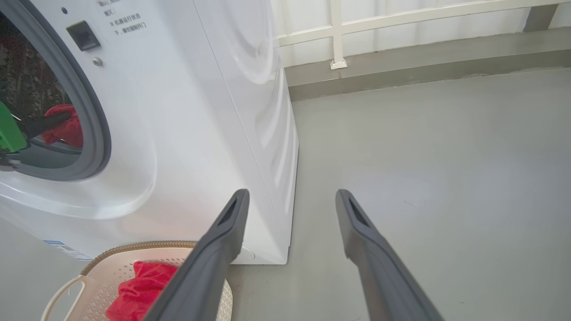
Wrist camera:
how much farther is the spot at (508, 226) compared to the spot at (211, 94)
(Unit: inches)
8.8

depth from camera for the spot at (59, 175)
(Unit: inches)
13.6

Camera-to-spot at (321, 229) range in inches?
21.2

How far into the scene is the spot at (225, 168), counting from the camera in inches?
10.6

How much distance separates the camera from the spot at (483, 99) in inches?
30.0

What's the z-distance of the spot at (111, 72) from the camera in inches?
8.4

